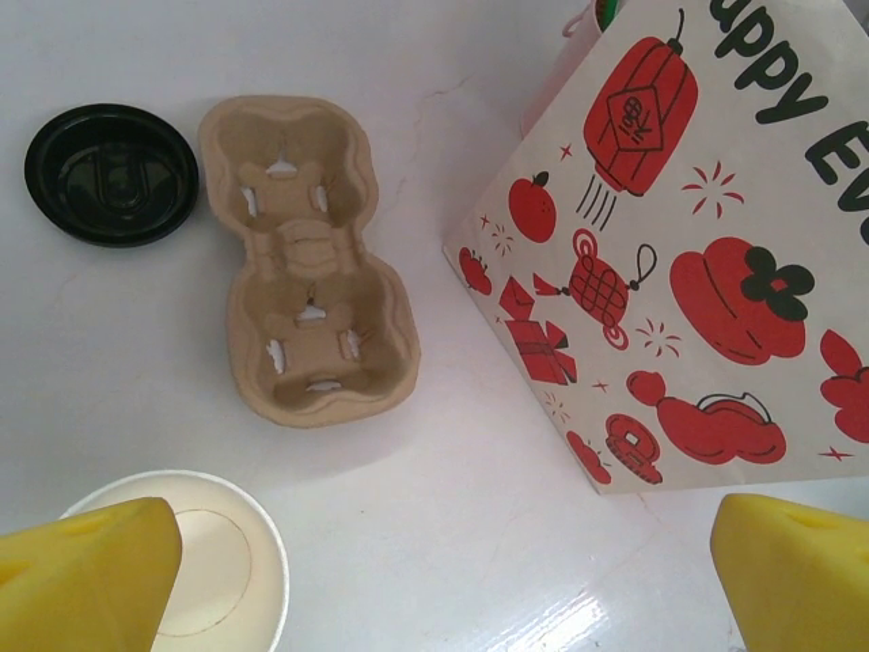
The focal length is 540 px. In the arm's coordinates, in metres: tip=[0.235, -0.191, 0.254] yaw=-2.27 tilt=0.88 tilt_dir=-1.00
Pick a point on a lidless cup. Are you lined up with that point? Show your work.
Lidless cup: pixel (205, 572)
Spot straight below the gripper: (306, 535)
Gap right in the picture: about -0.051 m
Gap up in the picture: about -0.018 m
Picture right, in the arm's axes = (cos(yaw), sin(yaw)) = (cos(-2.27), sin(-2.27)) = (-0.644, -0.765)
Picture up, in the arm's axes = (-sin(yaw), cos(yaw)) = (0.765, -0.644)
Move = gap right * picture right + gap up * picture up = -0.051 * (-0.644, -0.765) + (-0.018) * (0.765, -0.644) = (0.019, 0.051) m
Goal = tip + move = (0.235, -0.191) + (0.019, 0.051) = (0.254, -0.140) m
Length of the move = sqrt(0.019^2 + 0.051^2) = 0.054 m
Lined up (within 0.02 m)? 0.054 >= 0.02, so no
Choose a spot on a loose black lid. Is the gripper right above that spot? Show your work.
Loose black lid: pixel (113, 175)
Spot straight below the gripper: (306, 535)
Gap right in the picture: about -0.135 m
Gap up in the picture: about 0.208 m
Picture right, in the arm's axes = (cos(yaw), sin(yaw)) = (cos(-2.27), sin(-2.27)) = (-0.644, -0.765)
Picture up, in the arm's axes = (-sin(yaw), cos(yaw)) = (0.765, -0.644)
Move = gap right * picture right + gap up * picture up = -0.135 * (-0.644, -0.765) + 0.208 * (0.765, -0.644) = (0.246, -0.031) m
Goal = tip + move = (0.235, -0.191) + (0.246, -0.031) = (0.481, -0.222) m
Length of the move = sqrt(0.246^2 + (-0.031)^2) = 0.248 m
Lined up (within 0.02 m)? 0.248 >= 0.02, so no
